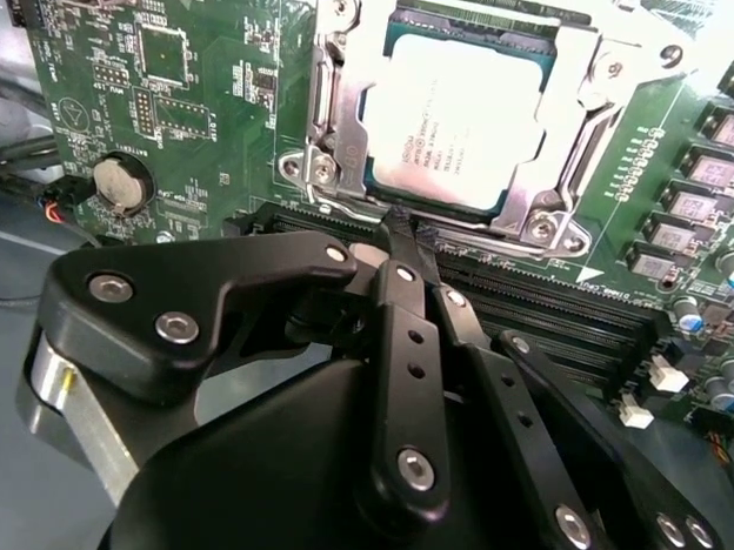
Input: Which is further into the scene, the cpu cover at (576, 131) or the spot at pixel (506, 304)? Return JSON.
Output: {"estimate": "spot at pixel (506, 304)"}
Input: What's the depth of the spot at pixel (327, 89) in this frame? (in inches) Return JSON.
Output: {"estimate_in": 5.2}
Input: For this image, determine the depth of the spot at pixel (204, 189). (in inches) Return JSON.
Output: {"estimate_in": 6.7}
Input: Is the spot at pixel (574, 218) less than 3 inches out from the lens? Return JSON.
Output: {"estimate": false}
Input: dist the spot at pixel (224, 170) to the cpu cover at (576, 131)? (in inches) Return JSON.
Output: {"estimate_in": 4.5}
Input: From where this photo was taken, how far away is the spot at pixel (328, 454)? (in inches) Return JSON.
Output: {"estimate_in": 2.6}
Input: Depth estimate for the spot at pixel (224, 170), please. (in inches) Return JSON.
Output: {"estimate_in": 6.4}
Input: If I'm looking through this camera, how far away is the spot at pixel (368, 336)? (in inches) Return JSON.
Output: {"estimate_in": 3.9}
